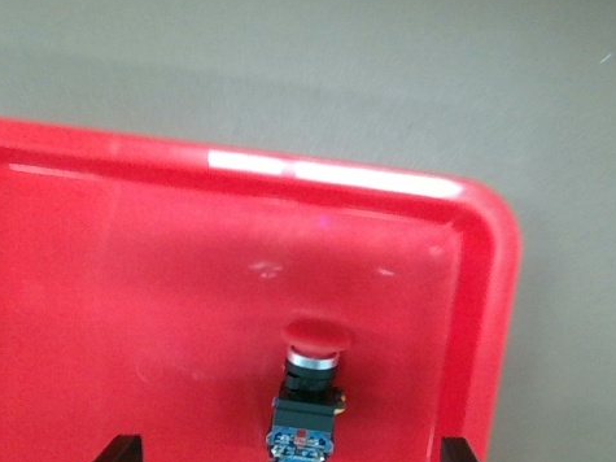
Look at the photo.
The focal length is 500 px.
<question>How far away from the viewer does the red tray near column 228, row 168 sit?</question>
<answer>The depth is 0.259 metres.</answer>
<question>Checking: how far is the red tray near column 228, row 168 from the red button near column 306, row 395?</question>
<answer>Around 0.129 metres, point to point.</answer>
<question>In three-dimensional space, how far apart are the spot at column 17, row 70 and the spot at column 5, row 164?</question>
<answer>Roughly 0.053 metres.</answer>
